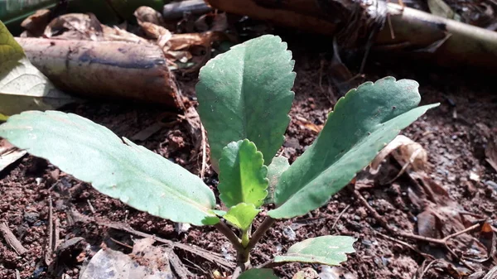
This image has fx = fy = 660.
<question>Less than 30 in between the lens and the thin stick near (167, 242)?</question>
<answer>yep</answer>
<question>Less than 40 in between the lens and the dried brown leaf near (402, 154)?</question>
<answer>yep</answer>
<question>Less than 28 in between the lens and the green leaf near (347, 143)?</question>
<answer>yep</answer>
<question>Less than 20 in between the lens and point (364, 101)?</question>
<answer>yep</answer>
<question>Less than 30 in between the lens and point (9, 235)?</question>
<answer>yep</answer>
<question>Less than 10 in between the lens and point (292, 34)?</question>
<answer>nope</answer>
